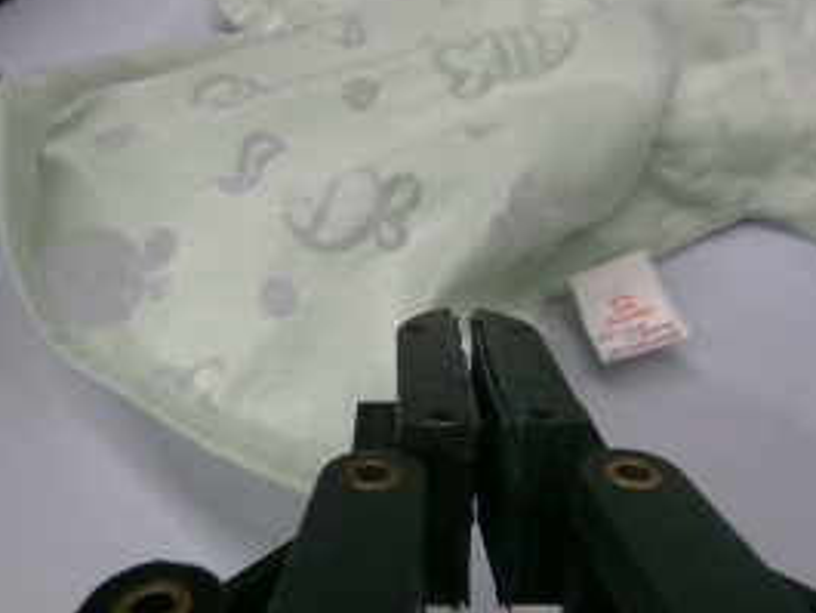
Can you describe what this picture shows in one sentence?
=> A black robotic gripper with its jaws nearly closed is in front of a pale green cloth with grey sea-creature patterns, lying on a light-coloured surface.
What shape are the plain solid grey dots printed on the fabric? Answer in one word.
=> Round
What's the small white tag @ x=626, y=318's width?
=> 2.1 cm
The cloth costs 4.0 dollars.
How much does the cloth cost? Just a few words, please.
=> 4.0 dollars
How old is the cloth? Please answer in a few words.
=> Can't tell from the photo.
